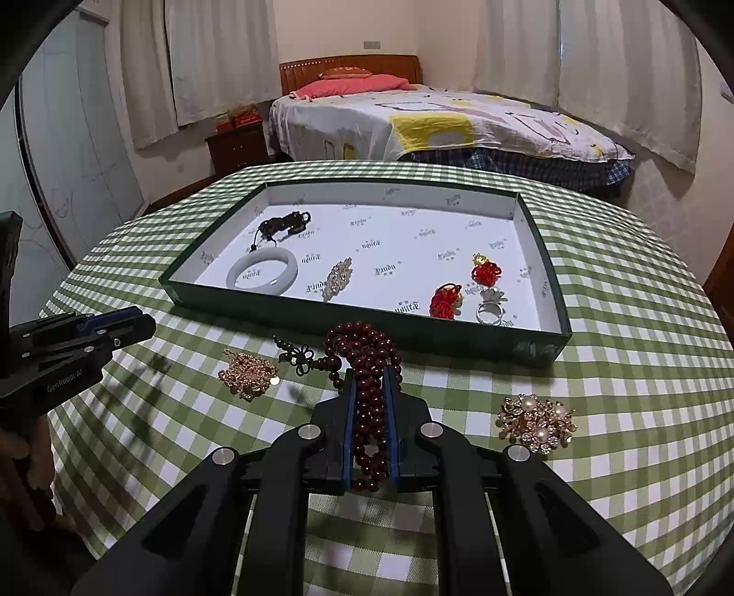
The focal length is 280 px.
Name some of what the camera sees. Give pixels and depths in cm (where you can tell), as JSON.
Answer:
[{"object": "gold pearl cluster brooch", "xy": [537, 422], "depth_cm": 12.3}, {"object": "green tray", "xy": [367, 317]}, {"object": "bed", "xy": [436, 124], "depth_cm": 52.0}, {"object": "ring", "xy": [490, 313]}, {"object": "dark red bead bracelet", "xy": [367, 362]}, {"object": "white bangle", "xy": [263, 274]}]

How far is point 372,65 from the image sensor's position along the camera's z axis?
6.217ft

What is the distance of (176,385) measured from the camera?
0.552 ft

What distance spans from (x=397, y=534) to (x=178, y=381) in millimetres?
181

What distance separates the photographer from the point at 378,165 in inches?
19.79

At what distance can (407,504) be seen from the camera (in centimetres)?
11.3

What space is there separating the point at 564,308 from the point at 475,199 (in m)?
0.188

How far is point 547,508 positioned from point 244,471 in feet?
0.256

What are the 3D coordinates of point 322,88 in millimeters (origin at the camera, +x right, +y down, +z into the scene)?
(-356, -1613, 1592)

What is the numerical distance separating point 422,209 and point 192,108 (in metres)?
2.383

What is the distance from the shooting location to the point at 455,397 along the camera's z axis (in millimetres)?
154

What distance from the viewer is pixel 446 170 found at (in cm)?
46.7

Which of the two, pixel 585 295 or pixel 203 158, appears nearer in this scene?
pixel 585 295

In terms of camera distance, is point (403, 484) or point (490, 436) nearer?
point (403, 484)

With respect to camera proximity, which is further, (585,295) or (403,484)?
(585,295)

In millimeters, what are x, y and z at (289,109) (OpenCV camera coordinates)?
(-490, -1189, 1342)

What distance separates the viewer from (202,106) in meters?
1.512

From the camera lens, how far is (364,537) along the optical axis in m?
0.102
